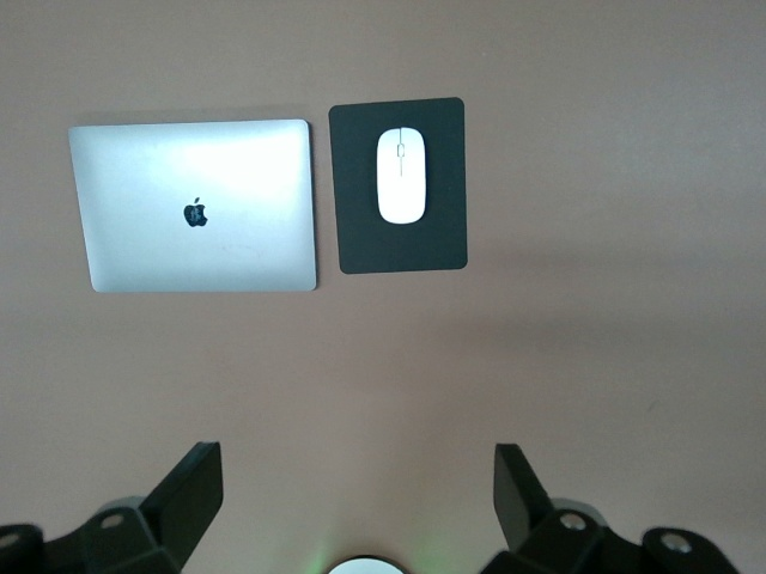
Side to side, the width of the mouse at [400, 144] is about 5.8cm.
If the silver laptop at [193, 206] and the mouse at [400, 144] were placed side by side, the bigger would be the silver laptop.
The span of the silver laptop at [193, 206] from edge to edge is 21.2cm.
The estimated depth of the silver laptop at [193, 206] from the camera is 58.8cm.
